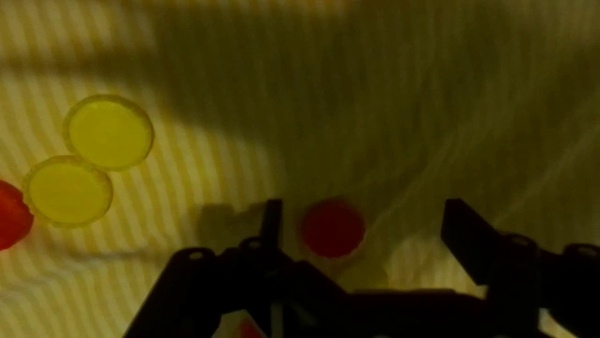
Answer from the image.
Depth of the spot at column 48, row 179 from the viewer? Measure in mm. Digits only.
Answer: 142
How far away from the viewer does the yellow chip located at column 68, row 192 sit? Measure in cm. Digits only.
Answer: 14.5
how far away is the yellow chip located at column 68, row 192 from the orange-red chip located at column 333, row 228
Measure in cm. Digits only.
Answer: 11.9
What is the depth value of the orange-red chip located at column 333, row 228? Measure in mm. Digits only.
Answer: 173
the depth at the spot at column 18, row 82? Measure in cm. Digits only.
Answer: 13.4
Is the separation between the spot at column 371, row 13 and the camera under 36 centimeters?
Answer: yes
